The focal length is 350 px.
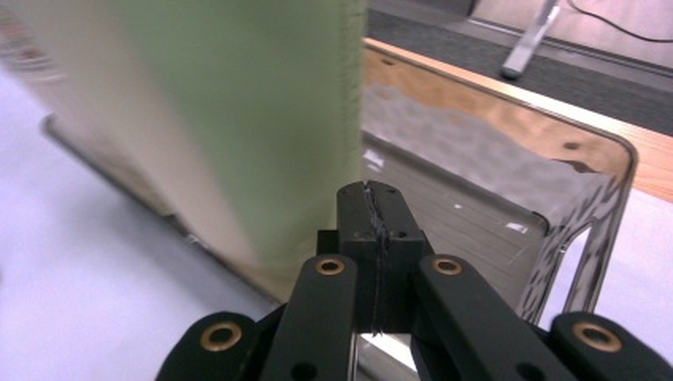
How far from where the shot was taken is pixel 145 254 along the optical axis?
222mm

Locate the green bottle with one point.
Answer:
[238,119]

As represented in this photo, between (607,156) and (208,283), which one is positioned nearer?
(607,156)

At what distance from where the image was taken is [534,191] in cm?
21.4

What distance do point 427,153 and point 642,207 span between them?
0.468ft

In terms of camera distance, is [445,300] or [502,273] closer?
[445,300]

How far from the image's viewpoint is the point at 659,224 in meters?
0.22

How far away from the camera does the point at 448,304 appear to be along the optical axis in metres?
0.06

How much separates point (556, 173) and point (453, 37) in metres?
1.35

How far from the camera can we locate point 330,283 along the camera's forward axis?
68 millimetres

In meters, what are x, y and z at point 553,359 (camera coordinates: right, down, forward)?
(0.031, 0.024, 0.049)

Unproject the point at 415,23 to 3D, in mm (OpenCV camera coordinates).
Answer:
(326, -688, 1415)

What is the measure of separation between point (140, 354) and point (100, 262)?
0.07 meters

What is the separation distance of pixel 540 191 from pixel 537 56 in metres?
1.32

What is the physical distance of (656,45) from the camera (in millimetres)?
1279

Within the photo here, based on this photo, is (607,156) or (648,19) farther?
(648,19)

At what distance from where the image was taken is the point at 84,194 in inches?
9.85

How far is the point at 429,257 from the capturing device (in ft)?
0.25
